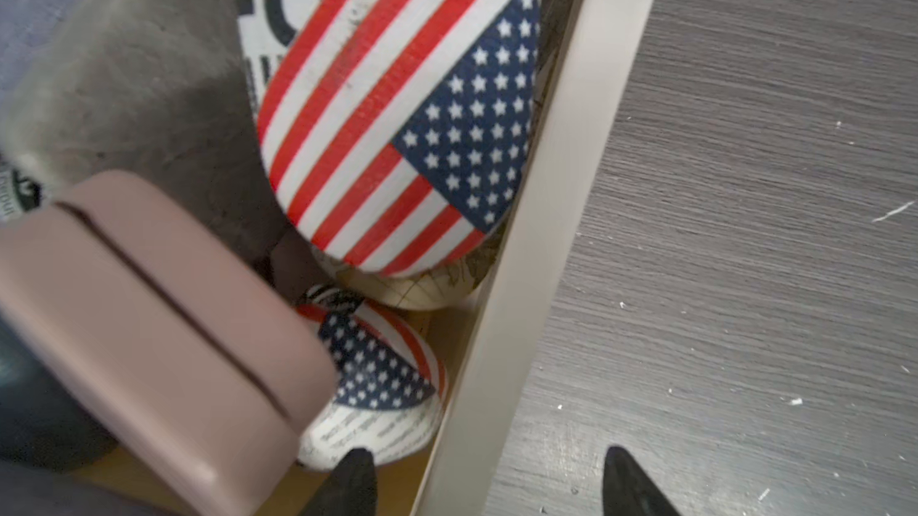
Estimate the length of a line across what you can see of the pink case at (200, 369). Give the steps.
True span: about 6.5 cm
Opposite edges: (33, 211), (294, 458)
Span in pixels = sqrt((294 - 33)^2 + (458 - 211)^2) = 359 px
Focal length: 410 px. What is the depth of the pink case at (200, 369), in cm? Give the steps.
Depth = focal length * true span / span in pixels = 410 * 6.5 / 359 = 7.4 cm
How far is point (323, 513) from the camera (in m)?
0.073
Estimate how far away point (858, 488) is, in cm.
24.2
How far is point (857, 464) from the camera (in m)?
0.242
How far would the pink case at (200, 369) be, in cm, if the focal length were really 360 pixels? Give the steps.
Depth = focal length * true span / span in pixels = 360 * 6.5 / 359 = 6.5 cm
